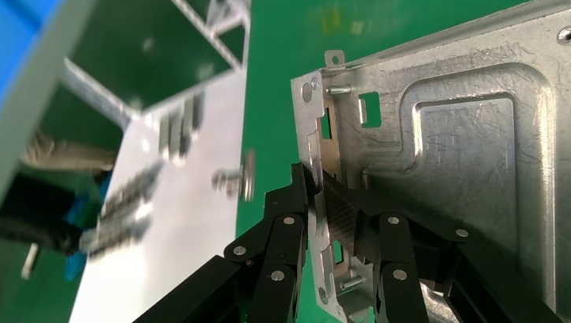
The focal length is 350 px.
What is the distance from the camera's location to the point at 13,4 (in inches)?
9.39

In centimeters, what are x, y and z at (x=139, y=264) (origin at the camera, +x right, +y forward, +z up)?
(-27.1, 63.5, -19.1)

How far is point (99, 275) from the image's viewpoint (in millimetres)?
684

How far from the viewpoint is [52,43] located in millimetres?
260

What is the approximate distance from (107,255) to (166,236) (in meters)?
0.17

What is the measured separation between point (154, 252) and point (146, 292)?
7.0 centimetres

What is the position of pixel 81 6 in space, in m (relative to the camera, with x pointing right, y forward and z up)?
(-0.173, 0.291, 0.131)

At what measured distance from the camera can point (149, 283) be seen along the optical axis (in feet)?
1.96

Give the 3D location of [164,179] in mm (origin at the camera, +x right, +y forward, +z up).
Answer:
(-255, 724, -38)

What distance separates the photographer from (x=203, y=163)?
695 millimetres

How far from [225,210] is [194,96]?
365 millimetres

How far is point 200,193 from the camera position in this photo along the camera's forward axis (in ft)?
2.13

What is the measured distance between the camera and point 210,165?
68.4 cm

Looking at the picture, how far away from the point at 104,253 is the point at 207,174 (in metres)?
0.28

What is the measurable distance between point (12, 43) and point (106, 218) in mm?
603

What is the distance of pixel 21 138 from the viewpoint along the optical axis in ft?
0.72

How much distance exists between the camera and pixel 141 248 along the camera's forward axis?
65.1 cm

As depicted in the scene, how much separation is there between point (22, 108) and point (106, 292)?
53.7 centimetres
